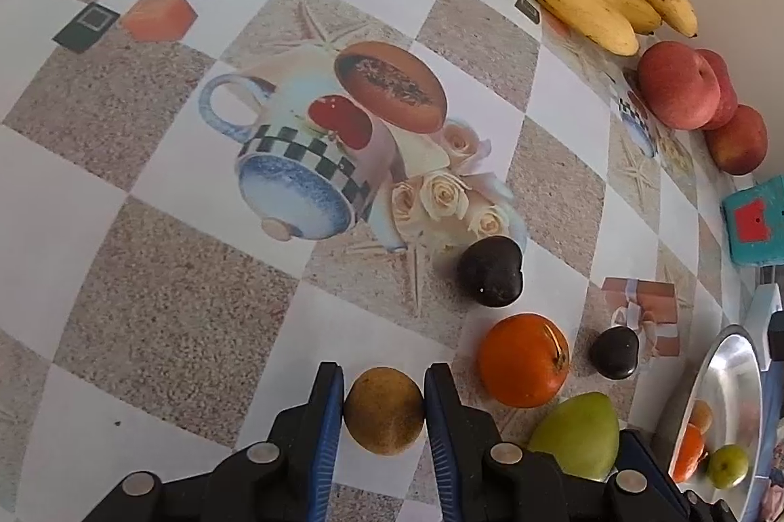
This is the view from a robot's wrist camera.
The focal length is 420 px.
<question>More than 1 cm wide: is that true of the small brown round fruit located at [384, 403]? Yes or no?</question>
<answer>Yes.</answer>
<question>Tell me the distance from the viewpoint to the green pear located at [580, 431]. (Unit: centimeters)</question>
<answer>14.7 cm.</answer>
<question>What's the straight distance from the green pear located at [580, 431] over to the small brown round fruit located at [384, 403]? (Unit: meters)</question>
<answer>0.091 m.</answer>
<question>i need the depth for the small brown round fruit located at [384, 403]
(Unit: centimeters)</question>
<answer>11.5 cm.</answer>
